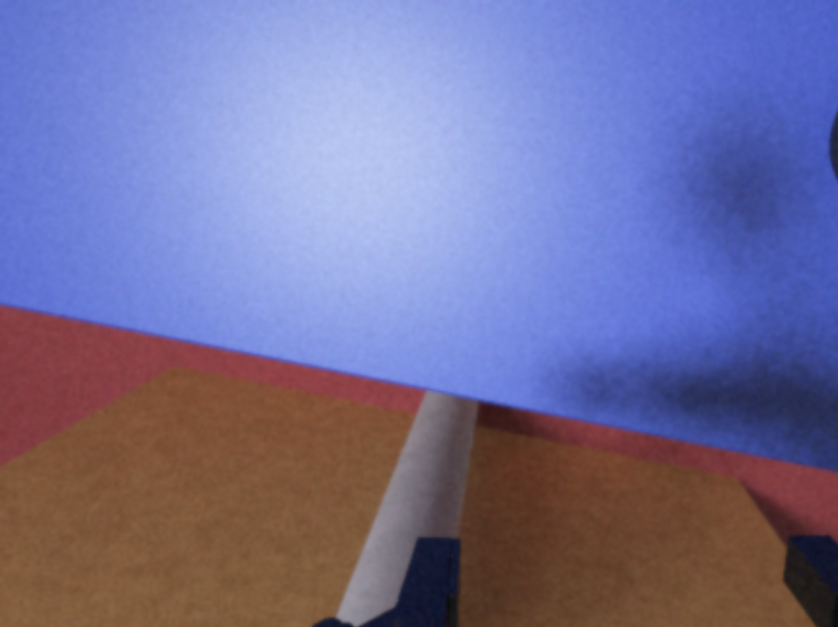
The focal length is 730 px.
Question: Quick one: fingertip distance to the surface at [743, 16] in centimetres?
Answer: roughly 25.1 cm

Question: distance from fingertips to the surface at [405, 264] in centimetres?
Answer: Roughly 20.9 cm.

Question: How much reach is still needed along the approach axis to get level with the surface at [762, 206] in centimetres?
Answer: The surface at [762, 206] is 18.6 cm ahead.

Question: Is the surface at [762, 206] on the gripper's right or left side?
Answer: Looks like right.

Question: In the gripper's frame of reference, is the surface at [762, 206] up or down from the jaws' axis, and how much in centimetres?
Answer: Looks like 6.9 cm up.

